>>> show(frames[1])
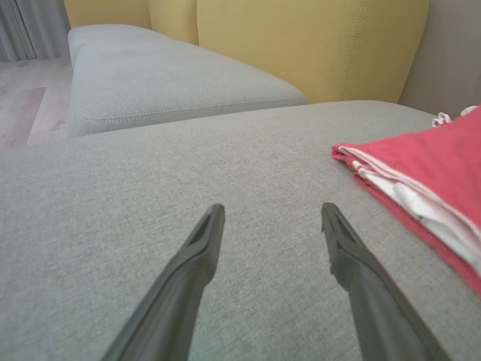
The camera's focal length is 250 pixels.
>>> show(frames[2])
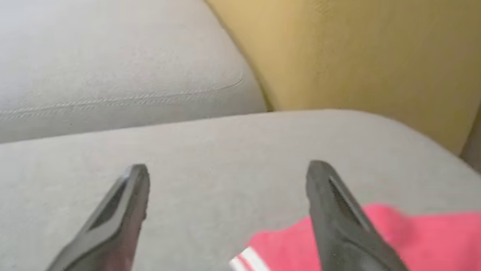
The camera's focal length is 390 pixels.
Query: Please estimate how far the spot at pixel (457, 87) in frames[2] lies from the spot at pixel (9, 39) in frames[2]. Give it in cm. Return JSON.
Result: {"estimate_cm": 68.4}
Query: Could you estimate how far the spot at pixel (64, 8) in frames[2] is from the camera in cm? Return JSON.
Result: {"estimate_cm": 74.8}
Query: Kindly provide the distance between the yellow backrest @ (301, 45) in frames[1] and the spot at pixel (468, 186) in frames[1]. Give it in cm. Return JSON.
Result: {"estimate_cm": 67.9}
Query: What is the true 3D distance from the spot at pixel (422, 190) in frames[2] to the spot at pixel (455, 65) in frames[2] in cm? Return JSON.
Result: {"estimate_cm": 32.0}
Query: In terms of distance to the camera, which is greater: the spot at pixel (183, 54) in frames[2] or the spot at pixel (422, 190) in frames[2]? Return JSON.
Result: {"estimate": "spot at pixel (183, 54) in frames[2]"}
